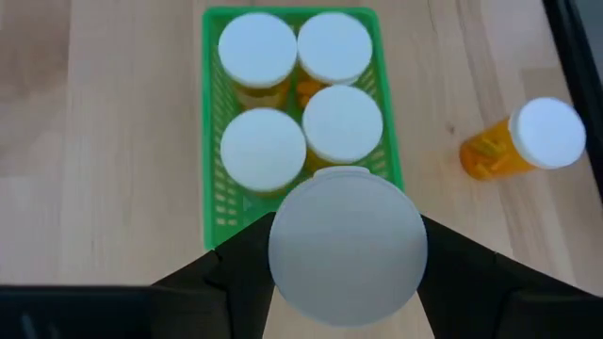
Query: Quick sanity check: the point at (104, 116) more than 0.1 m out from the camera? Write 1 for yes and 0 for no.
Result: 1
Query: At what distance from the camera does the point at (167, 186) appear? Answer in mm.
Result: Estimated at 219 mm.
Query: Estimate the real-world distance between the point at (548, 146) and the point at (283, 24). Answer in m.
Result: Straight line: 0.178 m.
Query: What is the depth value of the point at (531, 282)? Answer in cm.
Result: Its depth is about 5.7 cm.
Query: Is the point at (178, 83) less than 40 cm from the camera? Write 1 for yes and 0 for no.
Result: 1
